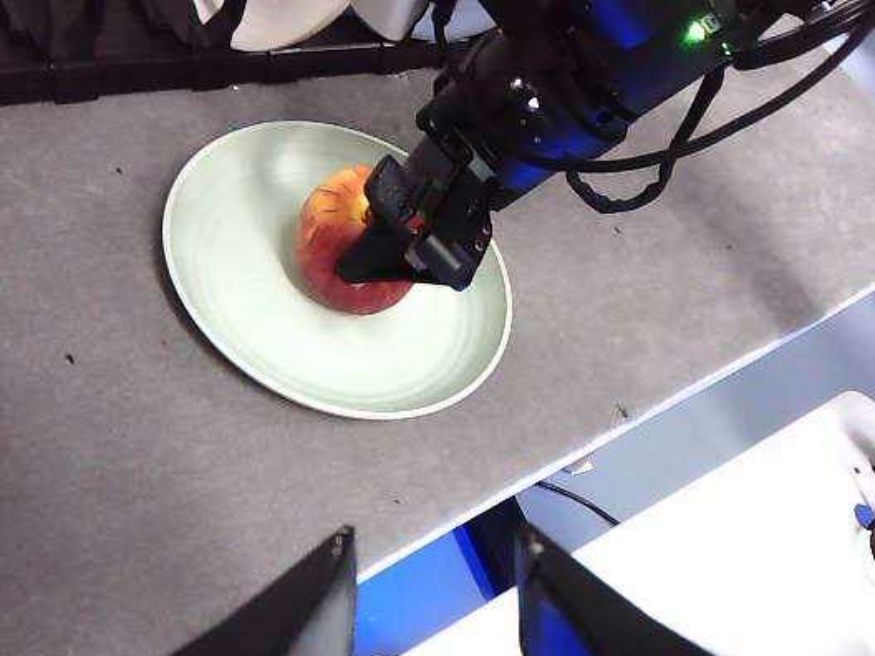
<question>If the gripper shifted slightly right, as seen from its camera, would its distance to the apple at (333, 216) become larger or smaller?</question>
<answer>larger</answer>
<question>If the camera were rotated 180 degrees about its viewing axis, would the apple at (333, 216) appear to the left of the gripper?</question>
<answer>no</answer>
